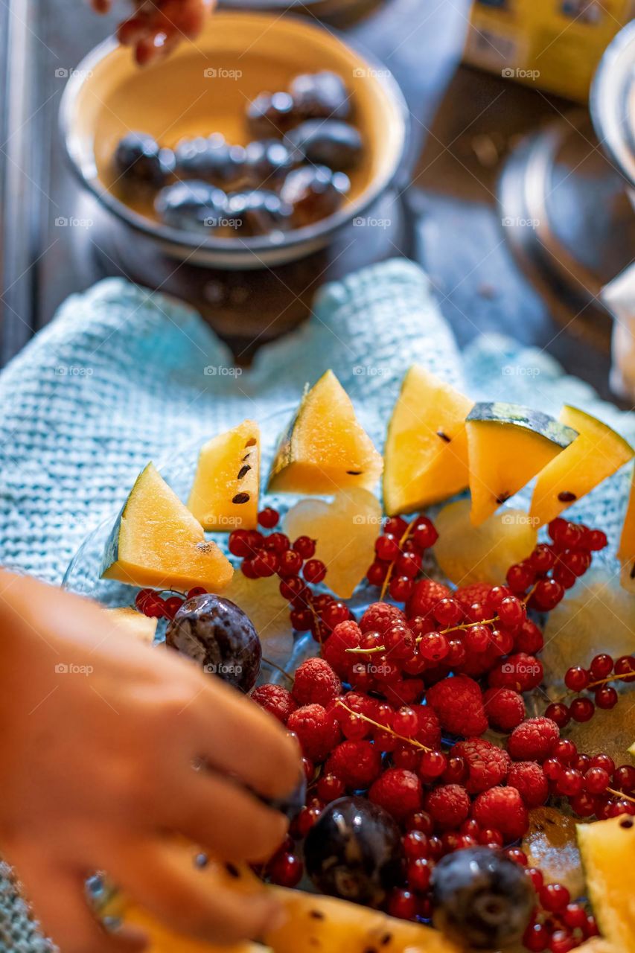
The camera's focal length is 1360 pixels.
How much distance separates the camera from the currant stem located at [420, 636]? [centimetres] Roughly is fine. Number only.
44
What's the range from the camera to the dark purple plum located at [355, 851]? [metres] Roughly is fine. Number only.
0.39
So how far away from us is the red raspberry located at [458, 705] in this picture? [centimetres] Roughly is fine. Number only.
43
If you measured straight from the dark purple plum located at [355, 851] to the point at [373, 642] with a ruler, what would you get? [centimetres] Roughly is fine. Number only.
7
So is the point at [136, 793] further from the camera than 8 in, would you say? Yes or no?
yes
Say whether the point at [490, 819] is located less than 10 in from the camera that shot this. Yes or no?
no
